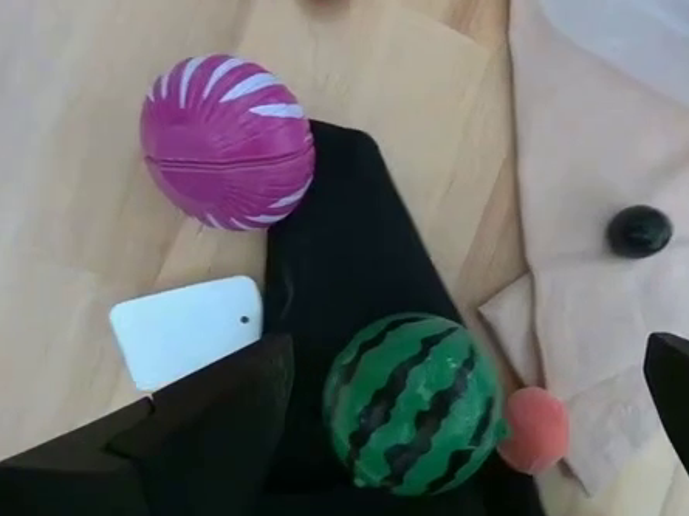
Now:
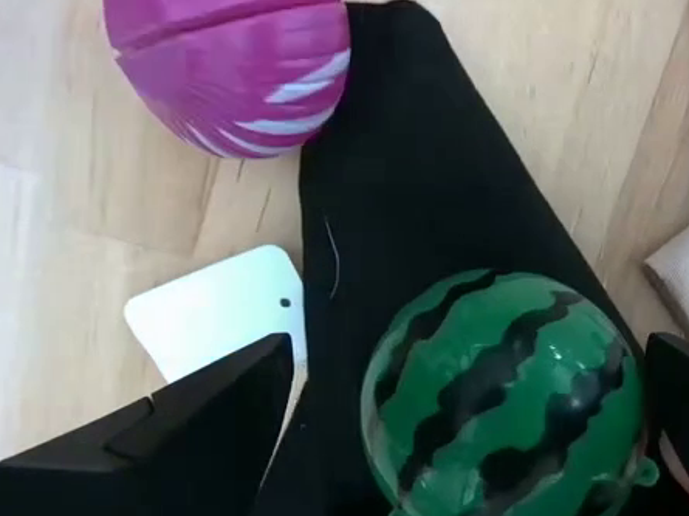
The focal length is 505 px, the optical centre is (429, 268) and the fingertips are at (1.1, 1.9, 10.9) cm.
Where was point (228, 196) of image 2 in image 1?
[192, 244]
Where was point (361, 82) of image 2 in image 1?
[319, 186]
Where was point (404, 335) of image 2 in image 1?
[357, 353]
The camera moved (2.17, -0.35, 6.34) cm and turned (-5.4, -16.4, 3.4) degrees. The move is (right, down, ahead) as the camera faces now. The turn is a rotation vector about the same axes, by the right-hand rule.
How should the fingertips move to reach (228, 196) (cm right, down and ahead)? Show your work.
Same point in image 1: (192, 244)
Lens distortion: small
Without the rotation = (192, 244) rotated by (5.4, 16.4, -3.4) degrees = (348, 209)
Shift in x = 348 - 228 = 120 px
Pixels from centre = 348 - 429 = -81 px
Depth = (focal length * move right - pixels from centre * move ahead) / shift = (505 * 2.17 - (-81) * 6.34) / 120 = (1095.85 - (-513.54)) / 120 = 1609.39 / 120 = 13.4 cm
Right of the camera = (x - centre x) * depth / focal length = (228 - 429) * 13.4 / 505 = -5.3 cm
Down from the camera = (y - centre y) * depth / focal length = (196 - 268) * 13.4 / 505 = -1.9 cm
From the fingertips = (right, down, depth) - fingertips = (-5.3, -1.9, 13.4) - (1.1, 1.9, 10.9) = (-6.4, -3.8, 2.5) cm
Between the fingers? no
